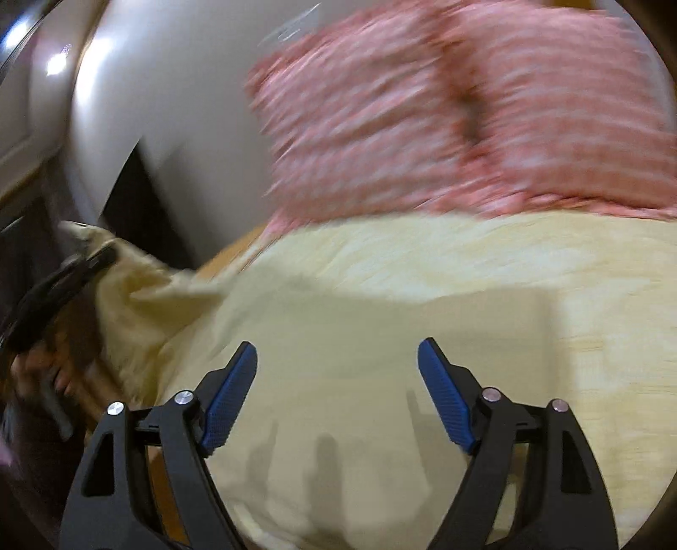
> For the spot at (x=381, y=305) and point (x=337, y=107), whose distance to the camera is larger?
Point (x=337, y=107).
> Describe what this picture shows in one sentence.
A black gripper with blue finger pads faces a pale yellow bed with pink and white patterned pillows, where a beige cloth is draped and lifted at the left near another dark gripper.
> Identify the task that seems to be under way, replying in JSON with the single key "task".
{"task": "handling a cloth on a bed, possibly to spread or fold it"}
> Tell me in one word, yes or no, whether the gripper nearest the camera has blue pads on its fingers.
Yes
